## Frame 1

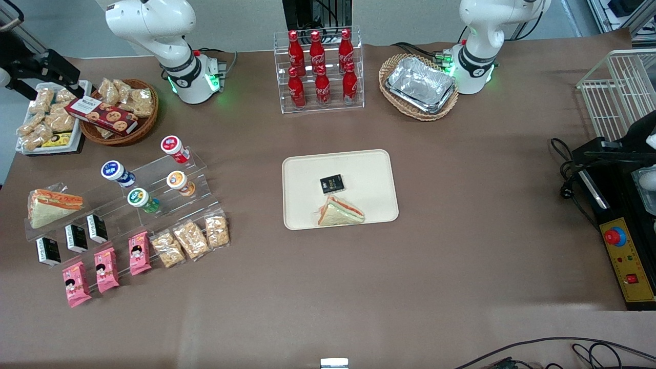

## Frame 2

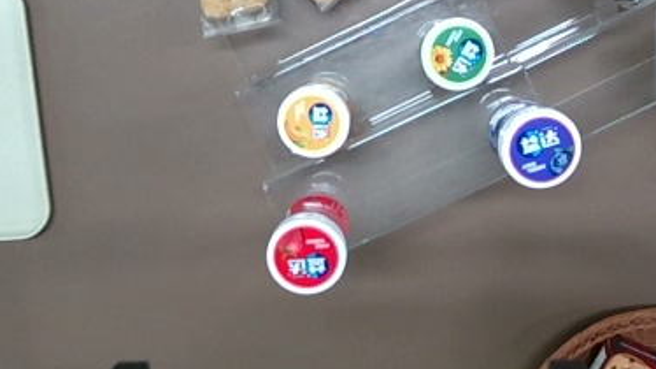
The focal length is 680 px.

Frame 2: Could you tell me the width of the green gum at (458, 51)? 5.6 cm.
